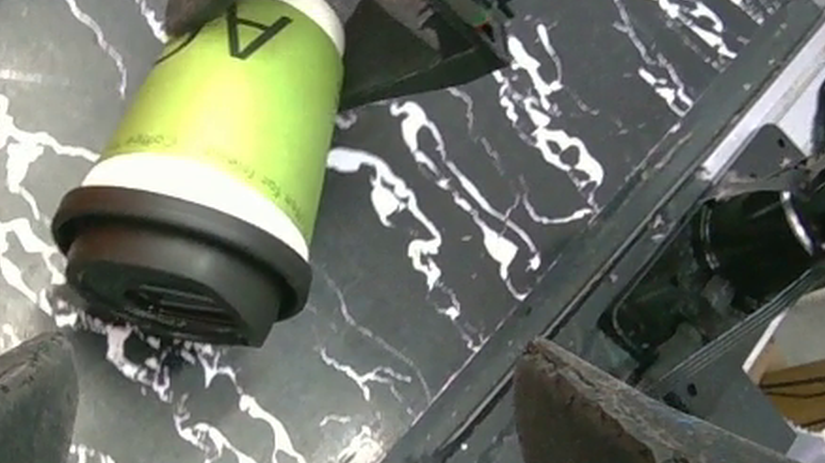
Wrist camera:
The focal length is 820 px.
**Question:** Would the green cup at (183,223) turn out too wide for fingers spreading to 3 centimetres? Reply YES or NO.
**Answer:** YES

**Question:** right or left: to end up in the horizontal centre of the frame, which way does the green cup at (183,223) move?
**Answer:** right

